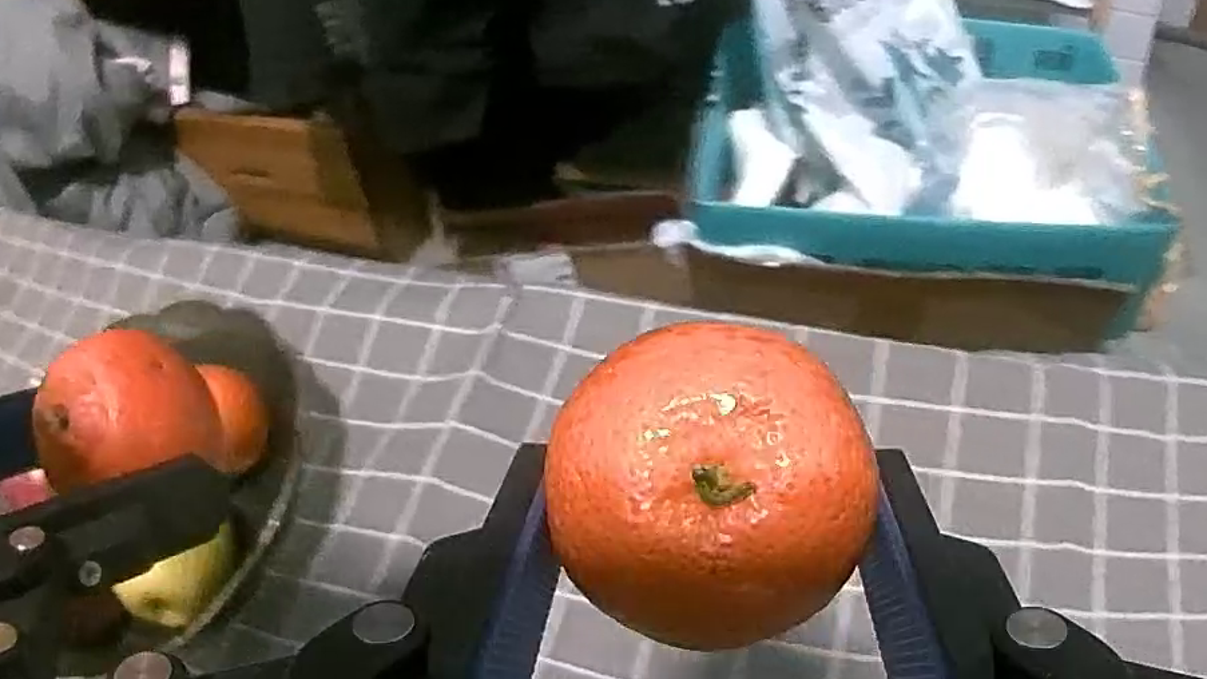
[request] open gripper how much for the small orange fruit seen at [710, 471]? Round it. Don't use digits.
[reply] Four centimetres.
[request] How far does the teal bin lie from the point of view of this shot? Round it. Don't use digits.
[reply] Fifty-three centimetres.
